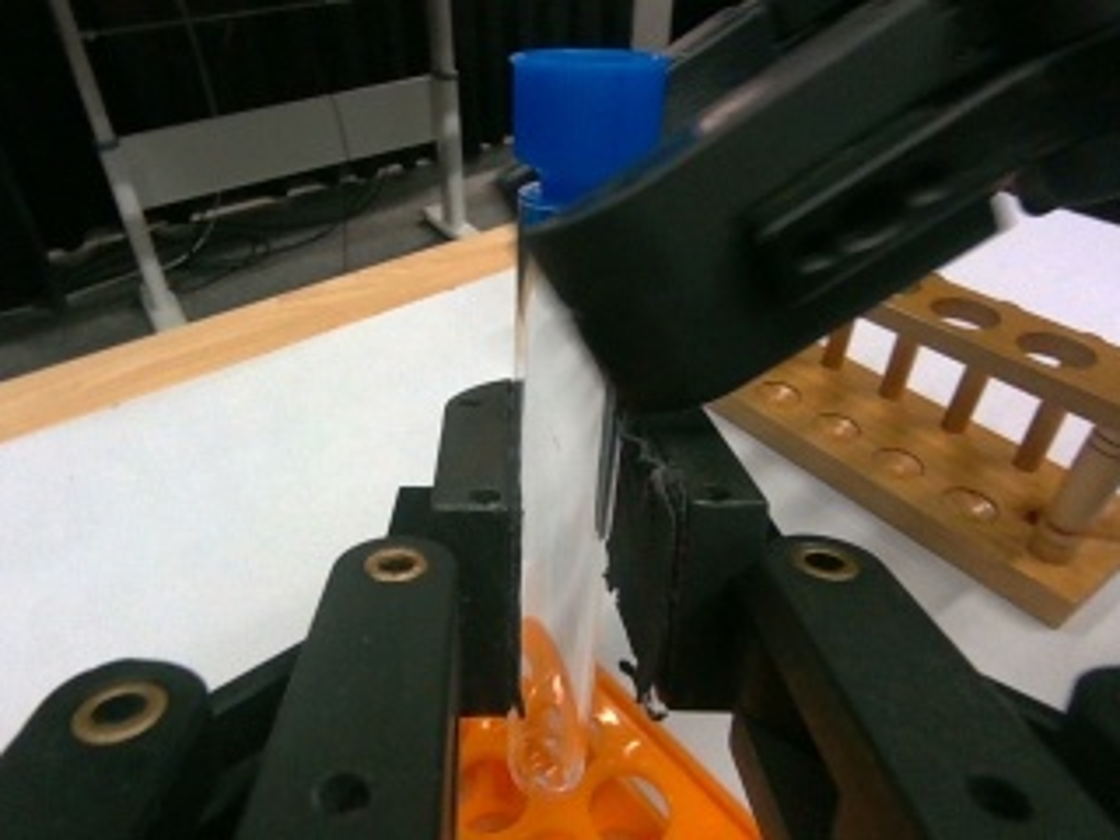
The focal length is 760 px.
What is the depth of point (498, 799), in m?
0.175
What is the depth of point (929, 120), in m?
0.086
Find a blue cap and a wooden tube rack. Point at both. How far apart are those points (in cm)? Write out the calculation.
Blue cap: pixel (589, 92), depth ≈ 6.8 cm
Wooden tube rack: pixel (1027, 519), depth ≈ 27.9 cm
Gap across the image ≈ 20.0 cm
Depth gap = 27.9 - 6.8 = 21.1 cm
Total distance = sqrt(gap across the image^2 + depth gap^2) = sqrt(20.0^2 + 21.1^2) = 29.1 cm
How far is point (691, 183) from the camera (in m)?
0.077
